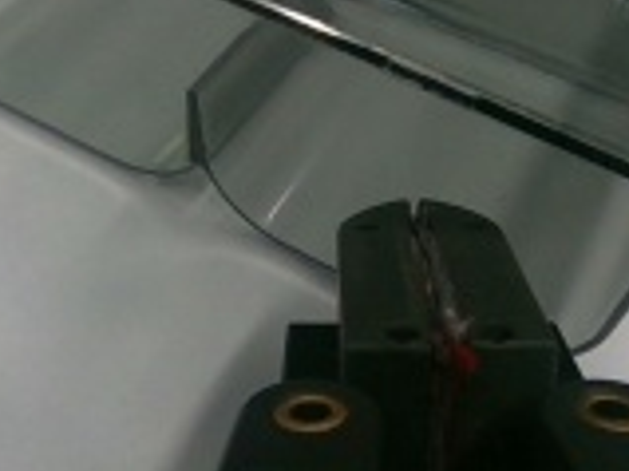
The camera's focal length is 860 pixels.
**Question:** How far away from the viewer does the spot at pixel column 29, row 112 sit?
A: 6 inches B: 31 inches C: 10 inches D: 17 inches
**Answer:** A

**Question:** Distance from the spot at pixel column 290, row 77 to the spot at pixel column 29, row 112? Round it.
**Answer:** 2 inches

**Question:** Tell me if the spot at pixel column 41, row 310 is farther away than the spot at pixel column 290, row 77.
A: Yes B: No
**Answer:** A

